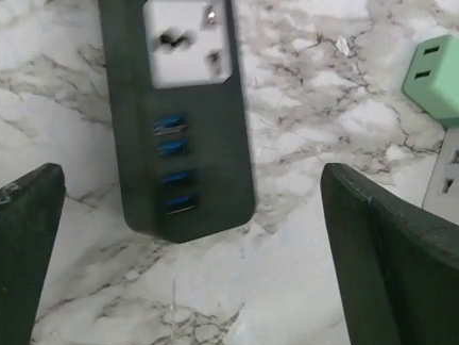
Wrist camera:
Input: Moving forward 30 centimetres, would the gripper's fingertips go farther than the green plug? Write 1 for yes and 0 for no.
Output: 1
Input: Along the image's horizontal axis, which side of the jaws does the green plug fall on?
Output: Right.
